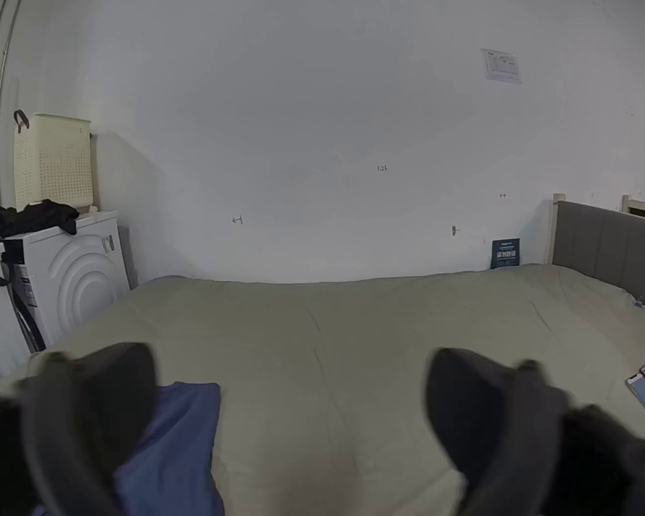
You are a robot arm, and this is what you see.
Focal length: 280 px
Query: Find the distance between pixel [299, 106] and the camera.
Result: 104.9 centimetres
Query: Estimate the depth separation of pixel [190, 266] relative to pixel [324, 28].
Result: 31.4 centimetres
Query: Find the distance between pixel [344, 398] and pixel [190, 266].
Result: 101.9 centimetres
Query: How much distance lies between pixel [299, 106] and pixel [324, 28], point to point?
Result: 39.0 centimetres
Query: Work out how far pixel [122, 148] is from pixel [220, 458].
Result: 140.8 centimetres
